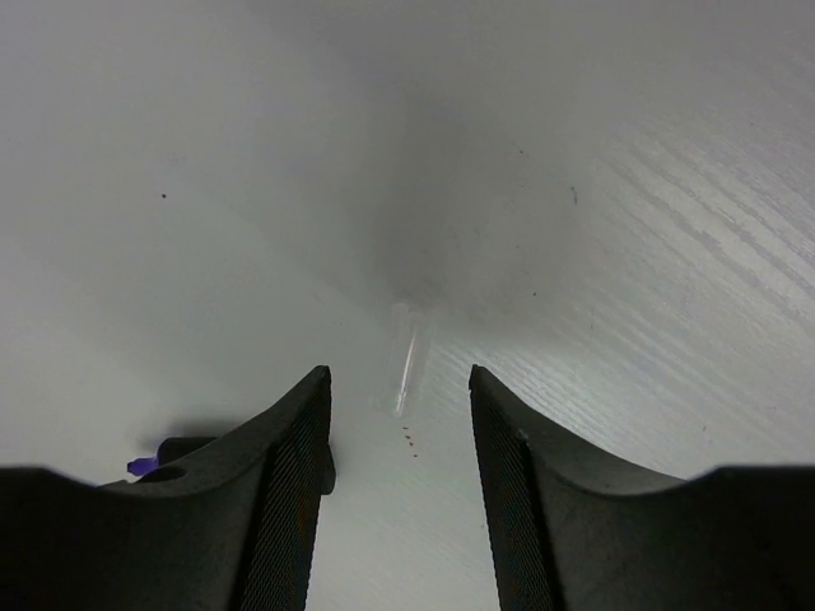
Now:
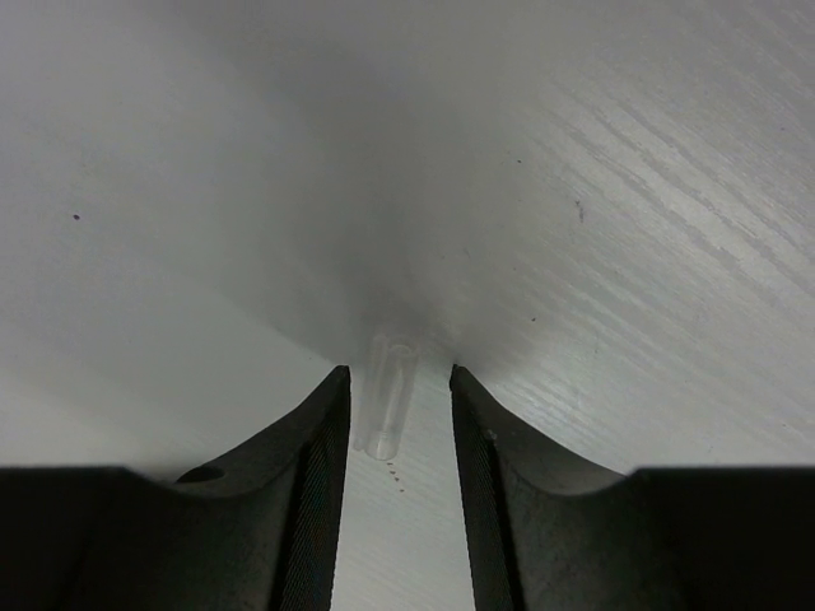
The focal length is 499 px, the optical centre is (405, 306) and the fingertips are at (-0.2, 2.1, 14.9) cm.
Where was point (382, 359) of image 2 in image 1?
[399, 324]
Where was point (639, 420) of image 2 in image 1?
[634, 395]
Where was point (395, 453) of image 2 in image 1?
[411, 415]
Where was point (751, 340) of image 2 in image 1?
[737, 320]
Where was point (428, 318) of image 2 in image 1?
[441, 289]
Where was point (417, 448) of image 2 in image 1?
[431, 414]
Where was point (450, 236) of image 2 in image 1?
[462, 216]
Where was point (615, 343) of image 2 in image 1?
[609, 319]
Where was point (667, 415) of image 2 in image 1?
[660, 391]
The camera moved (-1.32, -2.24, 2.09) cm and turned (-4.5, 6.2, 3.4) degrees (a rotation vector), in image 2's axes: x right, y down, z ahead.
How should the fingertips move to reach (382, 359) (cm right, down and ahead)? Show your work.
Same point in image 1: (399, 324)
Lens distortion: small
Without the rotation = (399, 324) rotated by (4.5, -6.2, -3.4) degrees = (345, 287)
Disparity in y = 287 − 359 = -72 px
Pixels from centre = 287 − 306 = -19 px
Depth = (focal length × move down − pixels from centre × move ahead) / disparity = (499 × (-2.24) − (-19) × 2.09) / (-72) = (-1117.76 − (-39.71)) / (-72) = -1078.05 / (-72) = 15.0 cm
Right of the camera = (x − centre x) × depth / focal length = (382 − 405) × 15.0 / 499 = -0.7 cm
Down from the camera = (y − centre y) × depth / focal length = (359 − 306) × 15.0 / 499 = 1.6 cm
From the fingertips = (right, down, depth) − fingertips = (-0.7, 1.6, 15.0) − (-0.2, 2.1, 14.9) = (-0.5, -0.5, 0.1) cm
Between the fingers? yes
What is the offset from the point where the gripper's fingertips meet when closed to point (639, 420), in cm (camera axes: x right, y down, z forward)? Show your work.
Same point in image 1: (634, 395)
Lens distortion: small
Without the rotation = (634, 395) rotated by (4.5, -6.2, -3.4) degrees = (573, 341)
Disparity in y = 341 − 420 = -79 px
Pixels from centre = 341 − 306 = 35 px
Depth = (focal length × move down − pixels from centre × move ahead) / disparity = (499 × (-2.24) − 35 × 2.09) / (-79) = (-1117.76 − 73.15) / (-79) = -1190.91 / (-79) = 15.1 cm
Right of the camera = (x − centre x) × depth / focal length = (639 − 405) × 15.1 / 499 = 7.1 cm
Down from the camera = (y − centre y) × depth / focal length = (420 − 306) × 15.1 / 499 = 3.4 cm
From the fingertips = (right, down, depth) − fingertips = (7.1, 3.4, 15.1) − (-0.2, 2.1, 14.9) = (7.3, 1.3, 0.2) cm
Between the fingers? no
